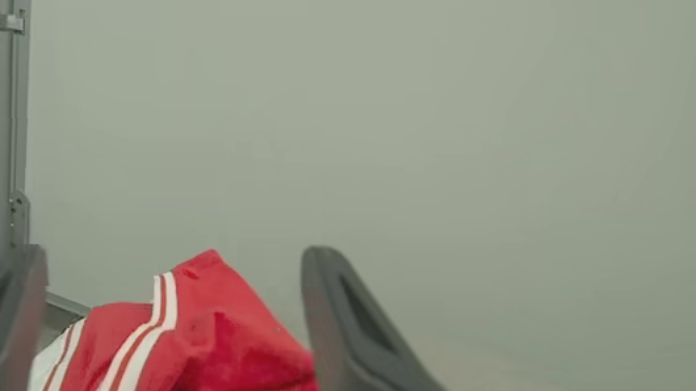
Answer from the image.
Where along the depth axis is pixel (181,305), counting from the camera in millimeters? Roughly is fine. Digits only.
362
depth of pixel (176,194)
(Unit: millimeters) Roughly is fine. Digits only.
853
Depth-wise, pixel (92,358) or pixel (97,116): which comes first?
pixel (92,358)
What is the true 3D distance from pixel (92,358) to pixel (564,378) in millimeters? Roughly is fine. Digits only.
636
